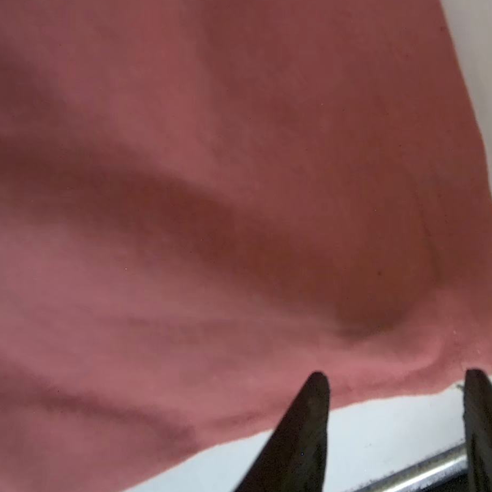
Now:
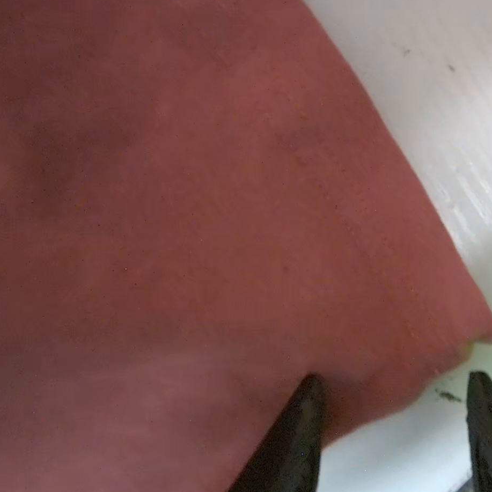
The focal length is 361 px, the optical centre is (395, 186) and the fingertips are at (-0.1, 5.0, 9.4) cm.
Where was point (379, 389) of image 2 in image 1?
[418, 375]
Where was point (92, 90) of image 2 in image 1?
[274, 98]
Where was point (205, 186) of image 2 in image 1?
[338, 195]
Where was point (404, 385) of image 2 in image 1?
[438, 377]
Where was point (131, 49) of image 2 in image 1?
[315, 75]
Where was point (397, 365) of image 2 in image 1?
[438, 362]
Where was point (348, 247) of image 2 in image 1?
[430, 268]
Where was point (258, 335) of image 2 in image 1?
[345, 316]
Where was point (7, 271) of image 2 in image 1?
[182, 224]
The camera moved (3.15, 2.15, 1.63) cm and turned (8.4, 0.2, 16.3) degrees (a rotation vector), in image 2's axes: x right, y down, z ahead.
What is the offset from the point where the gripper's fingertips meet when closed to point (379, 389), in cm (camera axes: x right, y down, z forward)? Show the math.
Match in image 1: (418, 375)
Lens distortion: small
With the camera's turn undone = (418, 375) rotated by (-8.4, -0.2, -16.3) degrees = (484, 432)
Parallax in x = 484 − 379 = 105 px
Pixels from centre = 484 − 395 = 89 px
Depth = (focal length × move right − pixels from centre × move ahead) / parallax = (361 × 3.15 − 89 × 1.63) / 105 = (1137.15 − 145.07) / 105 = 992.08 / 105 = 9.4 cm
Right of the camera ≈ -0.4 cm
Down from the camera ≈ 5.0 cm
From the fingertips = (right, down, depth) − fingertips = (-0.4, 5.0, 9.4) − (-0.1, 5.0, 9.4) = (-0.3, 0.0, 0.0) cm
Would the fingertips close on that exact spot? yes
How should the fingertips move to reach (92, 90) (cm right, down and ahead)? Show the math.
Match in image 1: (274, 98)
Lens distortion: small
With the camera's turn undone = (274, 98) rotated by (-8.4, -0.2, -16.3) degrees = (263, 188)
Parallax in x = 263 − 92 = 171 px
Pixels from centre = 263 − 395 = -132 px
Depth = (focal length × move right − pixels from centre × move ahead) / parallax = (361 × 3.15 − (-132) × 1.63) / 171 = (1137.15 − (-215.16)) / 171 = 1352.31 / 171 = 7.9 cm
Right of the camera = (x − centre x) × depth / focal length = (92 − 395) × 7.9 / 361 = -6.6 cm
Down from the camera = (y − centre y) × depth / focal length = (90 − 186) × 7.9 / 361 = -2.1 cm
From the fingertips = (right, down, depth) − fingertips = (-6.6, -2.1, 7.9) − (-0.1, 5.0, 9.4) = (-6.5, -7.1, -1.5) cm
Would the fingertips close on that exact spot? no
